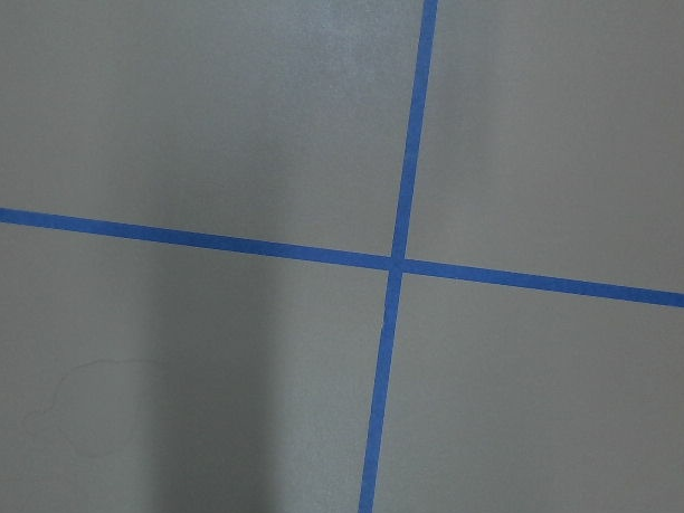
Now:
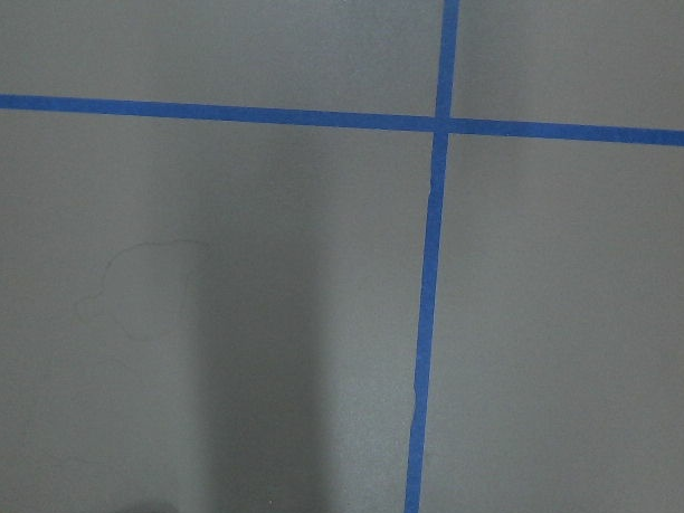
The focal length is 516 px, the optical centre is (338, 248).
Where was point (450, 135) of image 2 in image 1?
[404, 275]
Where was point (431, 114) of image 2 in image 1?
[387, 254]
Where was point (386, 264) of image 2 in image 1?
[337, 392]
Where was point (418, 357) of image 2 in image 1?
[363, 483]
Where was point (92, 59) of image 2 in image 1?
[61, 177]
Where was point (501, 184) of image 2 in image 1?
[448, 323]
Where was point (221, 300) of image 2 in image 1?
[174, 420]
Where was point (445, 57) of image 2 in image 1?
[402, 203]
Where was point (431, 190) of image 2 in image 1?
[384, 324]
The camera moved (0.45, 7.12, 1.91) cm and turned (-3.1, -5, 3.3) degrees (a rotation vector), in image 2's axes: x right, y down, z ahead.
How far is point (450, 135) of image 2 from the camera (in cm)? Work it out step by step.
Match in image 1: (404, 275)
Lens distortion: small
Without the rotation = (404, 275) rotated by (3.1, 5, -3.3) degrees = (451, 242)
Parallax in y = 242 - 135 = 107 px
Pixels from centre = 242 - 248 = -6 px
Depth = (focal length * move down - pixels from centre * move ahead) / parallax = (516 * 7.12 - (-6) * 1.91) / 107 = (3673.92 - (-11.46)) / 107 = 3685.38 / 107 = 34.4 cm
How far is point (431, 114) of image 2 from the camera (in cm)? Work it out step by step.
Match in image 1: (387, 254)
Lens distortion: small
Without the rotation = (387, 254) rotated by (3.1, 5, -3.3) degrees = (432, 222)
Parallax in y = 222 - 114 = 108 px
Pixels from centre = 222 - 248 = -26 px
Depth = (focal length * move down - pixels from centre * move ahead) / parallax = (516 * 7.12 - (-26) * 1.91) / 108 = (3673.92 - (-49.66)) / 108 = 3723.58 / 108 = 34.5 cm
